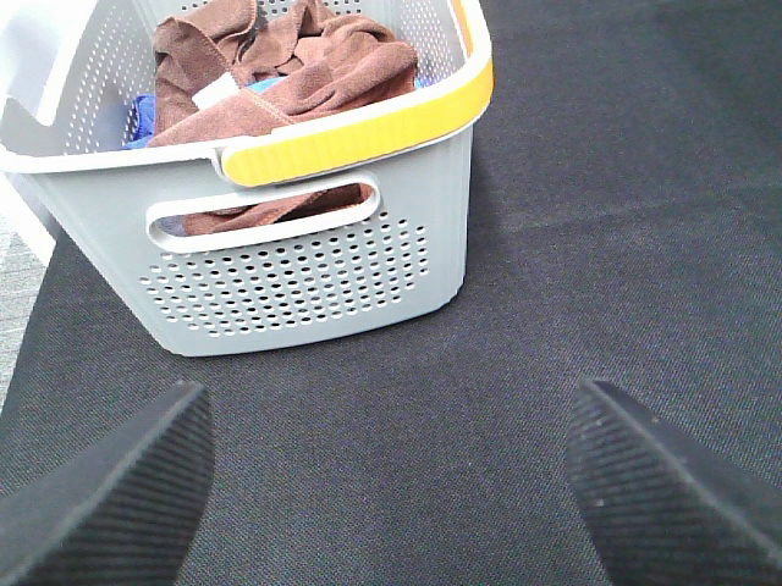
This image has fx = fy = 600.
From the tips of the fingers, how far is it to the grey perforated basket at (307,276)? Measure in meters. 0.254 m.
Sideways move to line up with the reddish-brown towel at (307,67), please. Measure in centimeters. Left by 5.5 cm.
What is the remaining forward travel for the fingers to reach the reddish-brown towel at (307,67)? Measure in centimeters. 37.2 cm.
